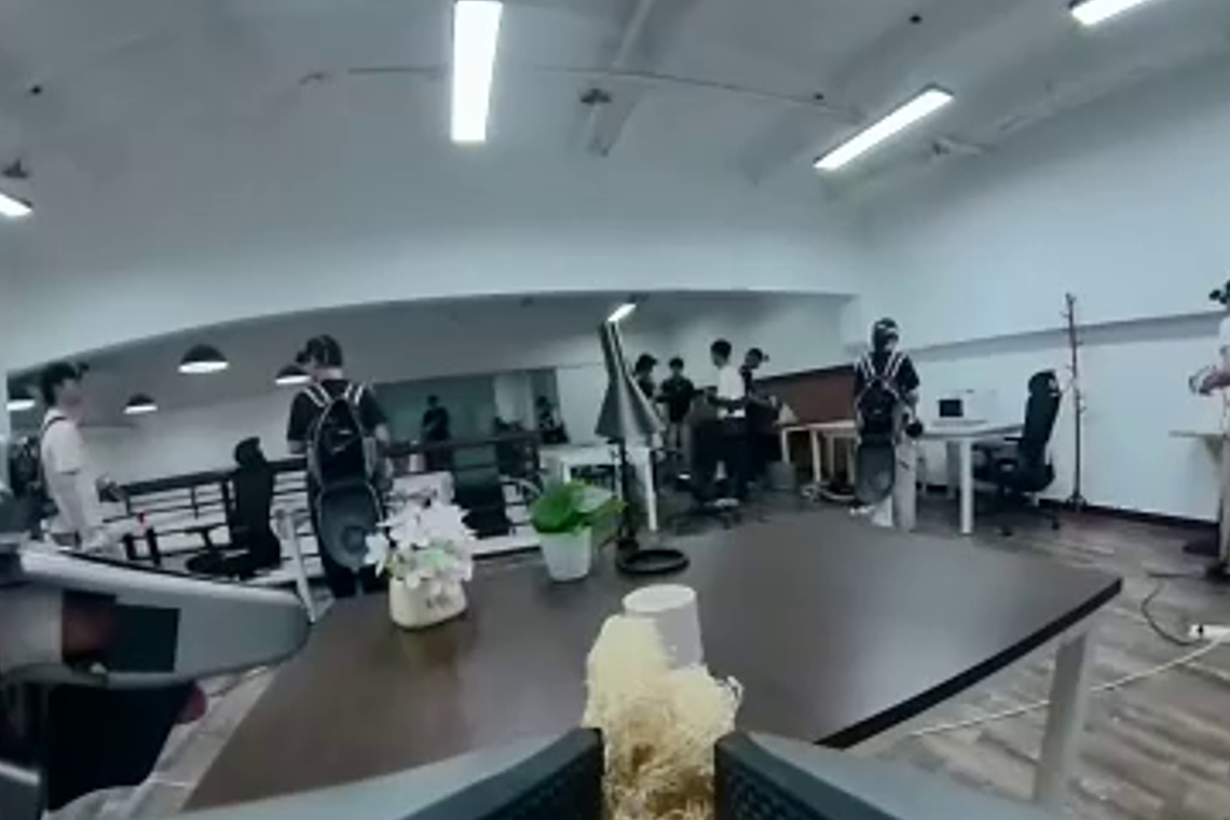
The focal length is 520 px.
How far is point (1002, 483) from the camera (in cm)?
326.7
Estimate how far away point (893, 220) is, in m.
4.348
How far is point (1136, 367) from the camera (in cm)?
270.9
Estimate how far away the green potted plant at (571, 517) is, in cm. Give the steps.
Real span ≈ 17.8 cm
Opposite edges: (547, 568), (587, 484)
Apparent span = √((587 - 547)² + (568 - 484)²) = 93 px
Depth = focal length × real span / apparent span = 520 × 17.8 / 93 = 99.5 cm
